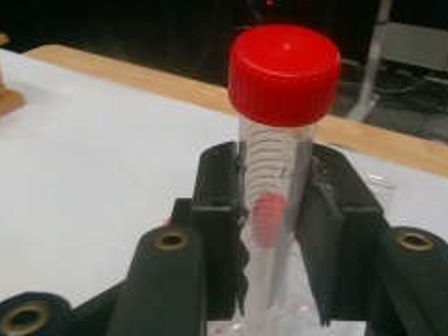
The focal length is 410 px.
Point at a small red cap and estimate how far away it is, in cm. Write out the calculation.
Position in the image: (282, 56)
Opposite edges: (231, 72), (337, 78)
Size in the image = √((337 − 231)² + (78 − 72)²) = 106 px
True size ≈ 1.6 cm
Distance = focal length × true size / size in the image = 410 × 1.6 / 106 = 6.2 cm
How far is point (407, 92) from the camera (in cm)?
189.5
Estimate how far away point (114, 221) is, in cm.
32.7
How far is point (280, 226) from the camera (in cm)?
8.6
